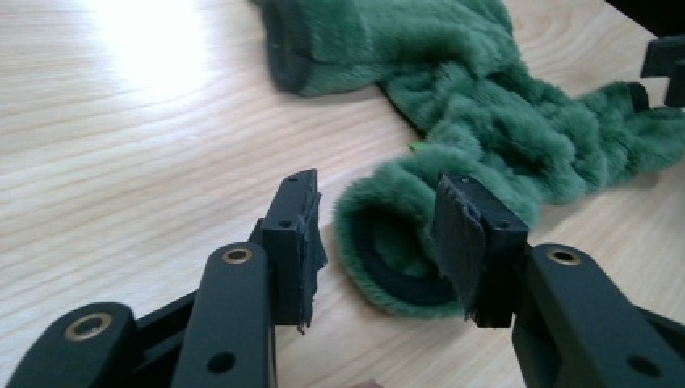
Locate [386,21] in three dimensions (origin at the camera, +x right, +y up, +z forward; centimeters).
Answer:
(2.2, 8.6, 17.5)

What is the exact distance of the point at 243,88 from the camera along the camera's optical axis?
16.6 cm

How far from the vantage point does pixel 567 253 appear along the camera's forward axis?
0.07 m

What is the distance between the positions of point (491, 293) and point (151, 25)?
0.19 meters

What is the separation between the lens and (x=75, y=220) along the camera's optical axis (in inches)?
4.42

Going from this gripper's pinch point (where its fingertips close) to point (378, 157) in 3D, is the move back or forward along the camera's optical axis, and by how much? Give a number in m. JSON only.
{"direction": "forward", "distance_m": 0.054}

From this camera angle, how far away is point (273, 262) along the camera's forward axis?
0.07m

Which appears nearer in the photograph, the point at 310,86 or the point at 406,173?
the point at 406,173

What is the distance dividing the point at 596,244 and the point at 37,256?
22.9 centimetres

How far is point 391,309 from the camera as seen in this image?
0.12 meters

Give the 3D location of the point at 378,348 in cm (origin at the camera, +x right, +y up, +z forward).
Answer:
(1.2, -5.1, 11.6)

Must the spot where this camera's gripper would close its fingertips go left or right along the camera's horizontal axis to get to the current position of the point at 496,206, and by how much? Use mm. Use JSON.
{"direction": "right", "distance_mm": 26}

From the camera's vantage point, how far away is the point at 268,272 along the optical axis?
0.07 m

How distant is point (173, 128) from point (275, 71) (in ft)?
0.19

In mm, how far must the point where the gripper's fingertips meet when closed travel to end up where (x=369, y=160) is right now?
55

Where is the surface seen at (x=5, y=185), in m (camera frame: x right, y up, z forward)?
(-0.109, 0.003, 0.112)

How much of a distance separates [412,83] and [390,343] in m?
0.13

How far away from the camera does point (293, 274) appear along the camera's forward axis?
76mm

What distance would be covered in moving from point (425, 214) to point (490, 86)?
10.4cm

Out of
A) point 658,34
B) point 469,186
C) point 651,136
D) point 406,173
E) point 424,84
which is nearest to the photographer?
point 469,186

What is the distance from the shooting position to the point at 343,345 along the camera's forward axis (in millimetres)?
114

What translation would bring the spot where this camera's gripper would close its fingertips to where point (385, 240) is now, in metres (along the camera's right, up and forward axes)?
(0.005, -0.014, 0.014)

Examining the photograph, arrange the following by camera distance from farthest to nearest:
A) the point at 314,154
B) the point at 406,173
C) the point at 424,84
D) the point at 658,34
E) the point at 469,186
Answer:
the point at 658,34
the point at 424,84
the point at 314,154
the point at 406,173
the point at 469,186

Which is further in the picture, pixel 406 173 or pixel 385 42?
pixel 385 42

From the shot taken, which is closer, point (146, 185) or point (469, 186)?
point (469, 186)

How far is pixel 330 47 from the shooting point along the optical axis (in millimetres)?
166

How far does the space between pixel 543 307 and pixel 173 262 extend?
0.342 ft
